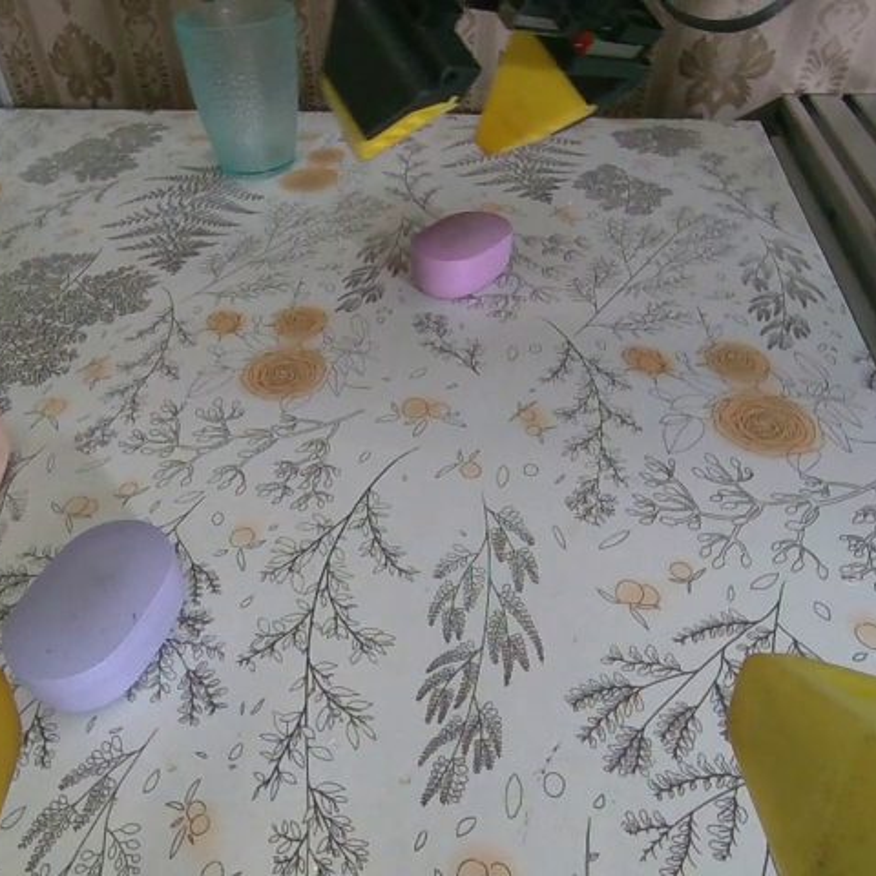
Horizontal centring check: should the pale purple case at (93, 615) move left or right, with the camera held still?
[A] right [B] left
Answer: [A] right
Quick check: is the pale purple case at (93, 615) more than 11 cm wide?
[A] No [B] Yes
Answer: [A] No
